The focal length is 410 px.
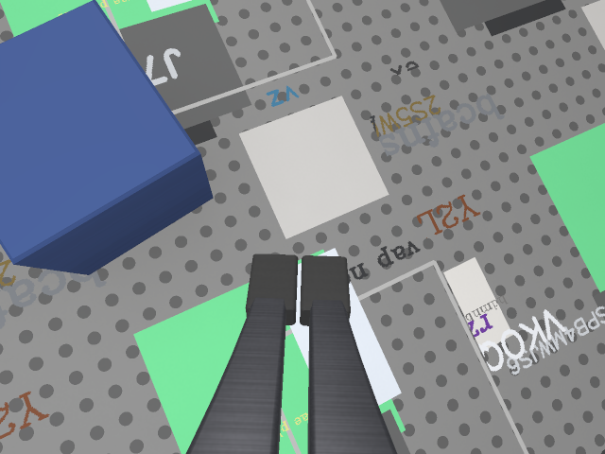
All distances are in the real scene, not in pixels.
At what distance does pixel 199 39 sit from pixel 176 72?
0.051 feet

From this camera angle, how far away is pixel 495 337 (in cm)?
14.6

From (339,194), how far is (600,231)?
4.07 inches

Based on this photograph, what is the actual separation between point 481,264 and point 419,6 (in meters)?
0.10

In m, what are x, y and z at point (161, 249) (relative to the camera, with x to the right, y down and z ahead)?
(-0.046, 0.007, 0.135)

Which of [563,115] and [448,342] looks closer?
[448,342]

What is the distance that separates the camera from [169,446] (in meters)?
0.12

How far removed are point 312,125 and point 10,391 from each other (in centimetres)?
12.7

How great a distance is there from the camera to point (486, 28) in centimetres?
16.7

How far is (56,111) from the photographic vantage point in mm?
92

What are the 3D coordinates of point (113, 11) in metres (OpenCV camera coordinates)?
(-0.067, -0.076, 0.146)

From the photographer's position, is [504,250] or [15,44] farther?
[504,250]

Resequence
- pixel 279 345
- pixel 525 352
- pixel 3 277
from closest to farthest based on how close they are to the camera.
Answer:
pixel 279 345 → pixel 3 277 → pixel 525 352

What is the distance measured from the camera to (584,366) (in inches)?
5.87

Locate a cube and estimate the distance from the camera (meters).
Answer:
(87,148), 0.092 meters

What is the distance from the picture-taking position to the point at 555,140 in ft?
0.54

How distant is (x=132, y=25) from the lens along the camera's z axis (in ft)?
0.48

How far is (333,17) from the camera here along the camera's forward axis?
158mm
